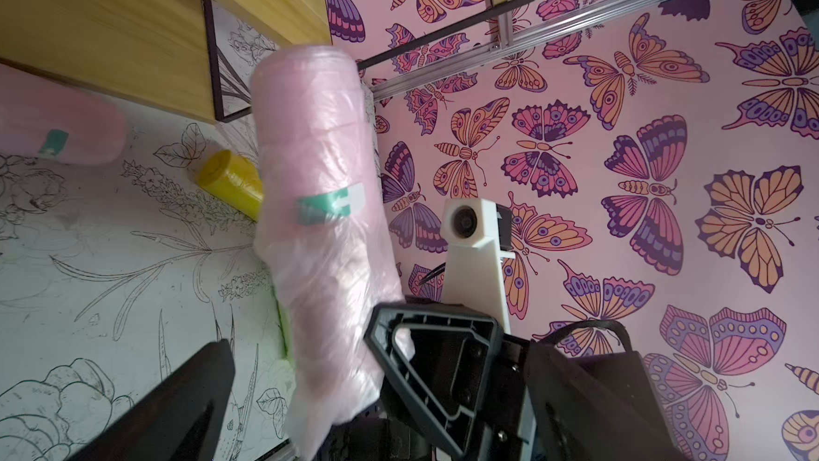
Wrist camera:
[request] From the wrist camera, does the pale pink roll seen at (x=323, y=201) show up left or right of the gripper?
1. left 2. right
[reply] 1
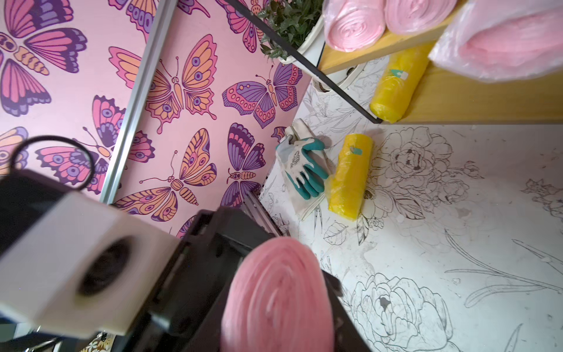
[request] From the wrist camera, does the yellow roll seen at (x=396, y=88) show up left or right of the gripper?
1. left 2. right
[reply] 2
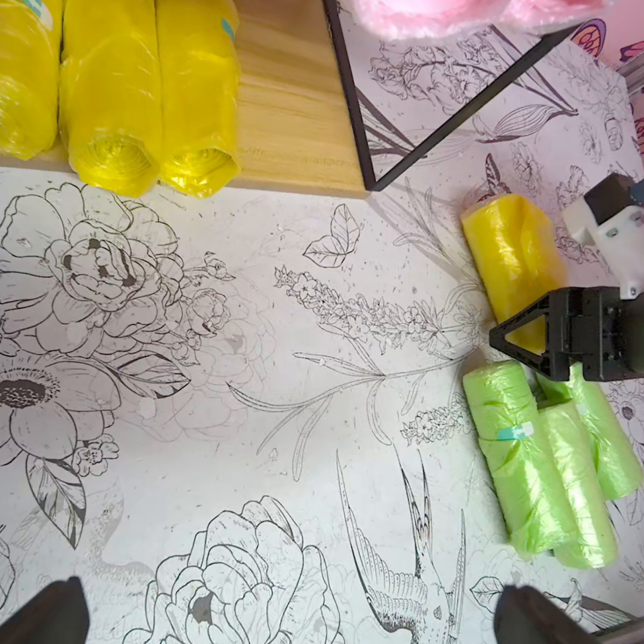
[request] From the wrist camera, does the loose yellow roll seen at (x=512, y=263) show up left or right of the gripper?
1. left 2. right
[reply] 2
